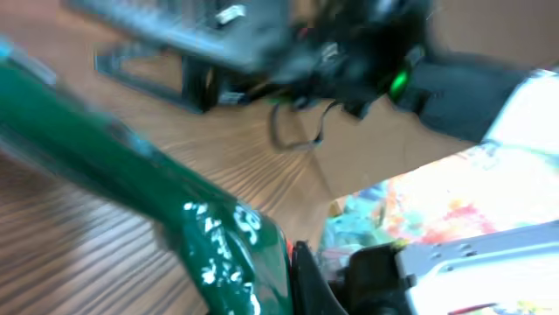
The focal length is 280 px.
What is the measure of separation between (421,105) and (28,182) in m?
0.26

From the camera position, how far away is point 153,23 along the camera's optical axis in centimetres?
11.7

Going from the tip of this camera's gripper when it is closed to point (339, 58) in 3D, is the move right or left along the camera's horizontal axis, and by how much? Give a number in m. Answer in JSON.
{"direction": "right", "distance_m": 0.042}

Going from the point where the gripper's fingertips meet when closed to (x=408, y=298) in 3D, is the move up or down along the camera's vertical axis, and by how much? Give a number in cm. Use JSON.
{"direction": "down", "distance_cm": 10.6}

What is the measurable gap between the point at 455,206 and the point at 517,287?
1.72 meters

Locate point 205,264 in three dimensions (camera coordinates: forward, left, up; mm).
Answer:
(63, 16, -24)

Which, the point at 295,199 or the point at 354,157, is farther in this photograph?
the point at 354,157

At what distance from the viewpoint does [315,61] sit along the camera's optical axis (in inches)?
7.38

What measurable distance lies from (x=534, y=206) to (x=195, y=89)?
2.10 meters

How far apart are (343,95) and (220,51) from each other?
0.12m

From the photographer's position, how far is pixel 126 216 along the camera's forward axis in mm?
224

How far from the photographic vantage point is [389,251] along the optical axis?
32.2 centimetres

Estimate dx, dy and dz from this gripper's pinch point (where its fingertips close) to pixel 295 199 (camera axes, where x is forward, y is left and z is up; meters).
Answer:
(0.467, -0.032, -0.050)

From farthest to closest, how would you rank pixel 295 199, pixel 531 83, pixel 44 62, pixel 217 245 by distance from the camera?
pixel 295 199, pixel 44 62, pixel 531 83, pixel 217 245

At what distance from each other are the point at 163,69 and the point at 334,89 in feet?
0.75

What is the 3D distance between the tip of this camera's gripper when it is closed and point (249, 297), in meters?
0.04

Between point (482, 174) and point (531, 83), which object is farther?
point (482, 174)

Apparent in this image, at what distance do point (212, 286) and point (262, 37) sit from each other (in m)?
0.12

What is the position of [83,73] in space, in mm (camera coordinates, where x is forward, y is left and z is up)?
(237, 166, 71)

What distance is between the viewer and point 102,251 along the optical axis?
197 mm

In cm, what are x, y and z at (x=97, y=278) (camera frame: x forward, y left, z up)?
(18.7, 12.2, -8.1)

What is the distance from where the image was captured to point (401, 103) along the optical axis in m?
0.20

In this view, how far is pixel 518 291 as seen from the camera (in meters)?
0.26

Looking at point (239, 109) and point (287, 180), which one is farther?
point (287, 180)

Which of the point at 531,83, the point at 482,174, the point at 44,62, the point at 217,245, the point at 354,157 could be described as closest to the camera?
the point at 217,245

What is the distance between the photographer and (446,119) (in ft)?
0.64

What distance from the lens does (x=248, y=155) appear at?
45.3 centimetres
